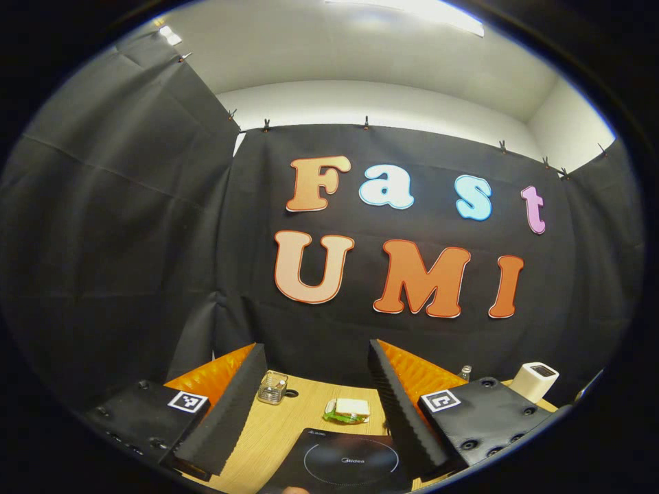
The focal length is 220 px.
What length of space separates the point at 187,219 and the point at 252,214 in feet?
0.97

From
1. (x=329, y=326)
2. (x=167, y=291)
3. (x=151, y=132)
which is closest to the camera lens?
(x=151, y=132)

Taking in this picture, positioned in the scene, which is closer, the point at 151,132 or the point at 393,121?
the point at 151,132

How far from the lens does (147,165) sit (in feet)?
1.48

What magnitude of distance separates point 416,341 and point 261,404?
1.968ft

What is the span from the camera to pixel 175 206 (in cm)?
61.8

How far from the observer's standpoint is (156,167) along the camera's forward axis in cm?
48.7

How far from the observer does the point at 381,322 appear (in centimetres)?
76.0

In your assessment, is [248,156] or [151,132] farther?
[248,156]

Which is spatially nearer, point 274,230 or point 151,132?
point 151,132

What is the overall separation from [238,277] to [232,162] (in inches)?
24.35

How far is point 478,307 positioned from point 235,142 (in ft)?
4.46

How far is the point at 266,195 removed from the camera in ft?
3.03

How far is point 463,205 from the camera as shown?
750 millimetres

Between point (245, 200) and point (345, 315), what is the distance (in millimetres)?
696

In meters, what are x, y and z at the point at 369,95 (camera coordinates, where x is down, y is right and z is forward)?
(-1.193, 0.305, 1.172)

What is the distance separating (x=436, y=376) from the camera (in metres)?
0.09

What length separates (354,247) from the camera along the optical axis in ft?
2.65

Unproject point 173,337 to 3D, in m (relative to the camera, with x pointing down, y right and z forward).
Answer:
(0.407, -0.607, 0.635)

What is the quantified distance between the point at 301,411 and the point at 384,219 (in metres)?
0.80

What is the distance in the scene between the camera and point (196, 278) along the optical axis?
78.6 centimetres

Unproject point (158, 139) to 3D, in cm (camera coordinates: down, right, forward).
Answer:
(-39.1, -52.8, 45.5)

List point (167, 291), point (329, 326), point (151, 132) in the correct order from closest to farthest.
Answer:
point (151, 132) < point (167, 291) < point (329, 326)
